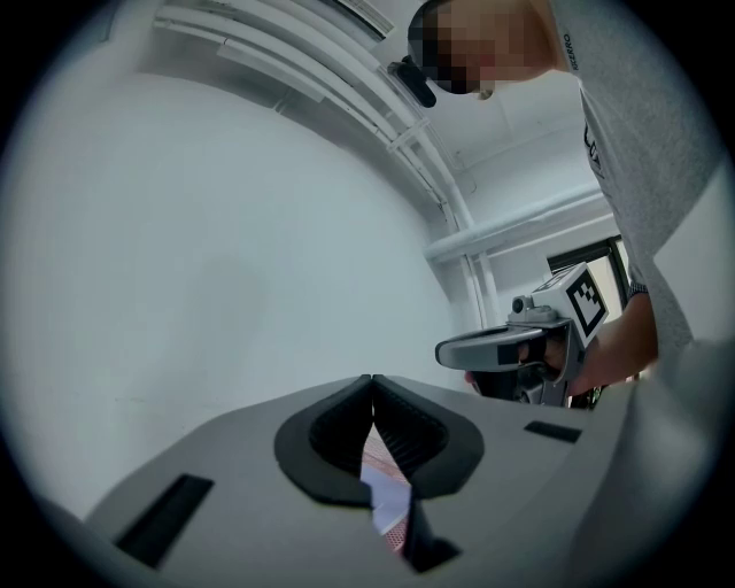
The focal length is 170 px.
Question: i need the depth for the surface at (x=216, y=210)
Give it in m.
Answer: Roughly 0.467 m

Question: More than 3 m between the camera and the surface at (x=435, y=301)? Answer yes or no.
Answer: No

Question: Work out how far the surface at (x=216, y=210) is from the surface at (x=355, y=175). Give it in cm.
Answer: Roughly 104.2 cm

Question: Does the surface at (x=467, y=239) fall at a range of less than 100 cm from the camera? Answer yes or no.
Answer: No

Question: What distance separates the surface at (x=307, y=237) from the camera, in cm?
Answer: Roughly 74.5 cm

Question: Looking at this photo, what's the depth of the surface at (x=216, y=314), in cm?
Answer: Roughly 41.0 cm

